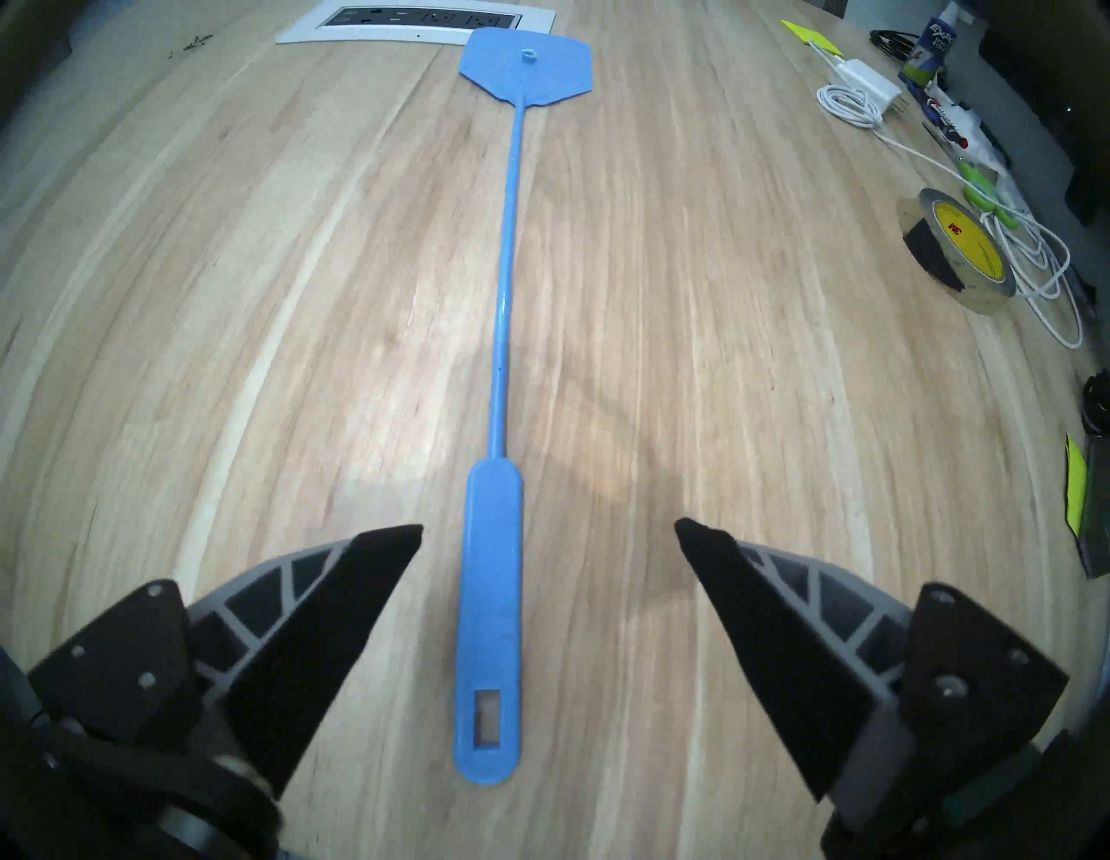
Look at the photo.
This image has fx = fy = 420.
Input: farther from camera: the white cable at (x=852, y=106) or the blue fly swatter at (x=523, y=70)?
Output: white cable
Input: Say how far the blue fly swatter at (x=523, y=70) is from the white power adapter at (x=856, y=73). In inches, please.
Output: 15.1
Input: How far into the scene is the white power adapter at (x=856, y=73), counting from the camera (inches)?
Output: 14.3
